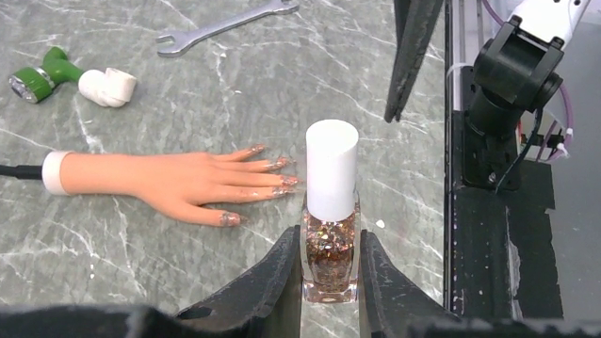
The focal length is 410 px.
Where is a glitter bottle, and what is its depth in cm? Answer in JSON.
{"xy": [329, 222], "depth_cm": 13.2}
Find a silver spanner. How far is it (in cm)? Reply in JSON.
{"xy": [282, 5], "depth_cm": 63.1}
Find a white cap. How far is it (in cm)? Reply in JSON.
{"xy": [332, 135], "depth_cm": 12.0}
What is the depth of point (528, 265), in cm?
44.6
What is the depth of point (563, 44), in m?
0.396
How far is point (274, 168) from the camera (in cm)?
47.8
